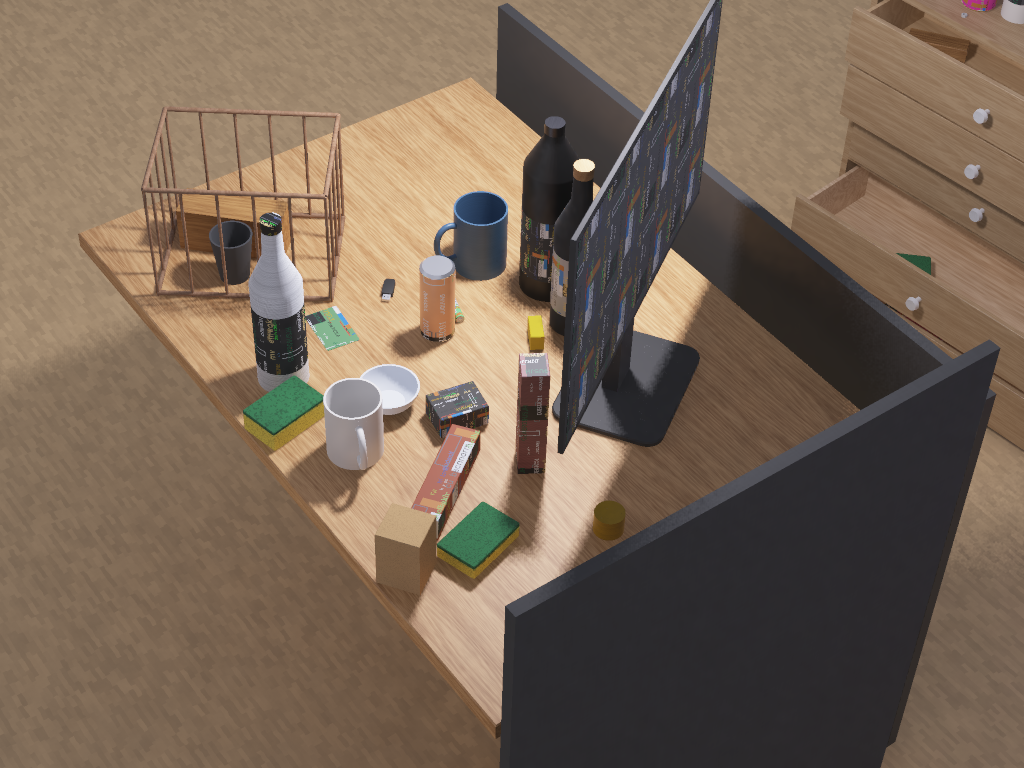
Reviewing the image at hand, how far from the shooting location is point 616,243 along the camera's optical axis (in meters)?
2.43

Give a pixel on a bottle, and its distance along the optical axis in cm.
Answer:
(544,206), 278.5 cm

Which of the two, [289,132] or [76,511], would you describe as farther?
[289,132]

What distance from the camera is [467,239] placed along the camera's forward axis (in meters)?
2.90

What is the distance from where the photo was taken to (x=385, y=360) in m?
2.81

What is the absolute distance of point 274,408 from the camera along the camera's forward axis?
2.69 metres

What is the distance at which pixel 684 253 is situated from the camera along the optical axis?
3.11 metres

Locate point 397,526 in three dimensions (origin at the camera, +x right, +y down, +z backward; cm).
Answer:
(-14.9, 18.6, -245.5)

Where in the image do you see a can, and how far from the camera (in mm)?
(437, 298), 2778 mm

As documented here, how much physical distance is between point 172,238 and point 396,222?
0.36 metres

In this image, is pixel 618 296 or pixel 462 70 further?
pixel 462 70

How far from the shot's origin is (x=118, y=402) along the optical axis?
12.311ft

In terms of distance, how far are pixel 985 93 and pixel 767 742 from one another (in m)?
1.34

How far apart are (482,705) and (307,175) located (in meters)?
1.00

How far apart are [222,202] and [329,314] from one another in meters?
0.26

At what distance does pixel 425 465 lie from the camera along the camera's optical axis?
266.6 centimetres

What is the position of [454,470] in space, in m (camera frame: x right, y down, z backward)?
(-0.080, 0.120, -2.605)

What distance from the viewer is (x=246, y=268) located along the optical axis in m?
2.91

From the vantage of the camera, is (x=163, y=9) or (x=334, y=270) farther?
(x=163, y=9)
